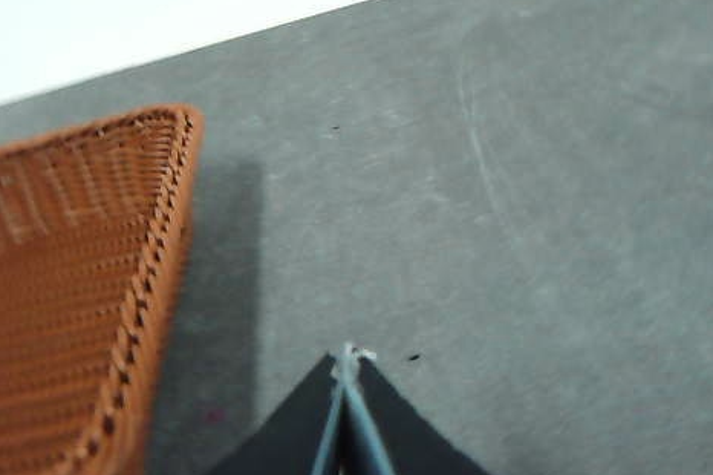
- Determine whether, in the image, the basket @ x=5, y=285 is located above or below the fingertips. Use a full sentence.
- In the image, the basket @ x=5, y=285 is above the fingertips.
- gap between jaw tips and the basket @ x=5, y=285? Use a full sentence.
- From the fingertips, the distance to the basket @ x=5, y=285 comes to 32.8 cm.
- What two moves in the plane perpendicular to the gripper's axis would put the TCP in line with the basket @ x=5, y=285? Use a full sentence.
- To line the gripper up with the basket @ x=5, y=285 in its own frame, it should move 19.7 cm to the left and 9.7 cm down.
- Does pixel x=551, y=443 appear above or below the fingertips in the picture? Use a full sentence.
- Pixel x=551, y=443 appears below the fingertips in the picture.
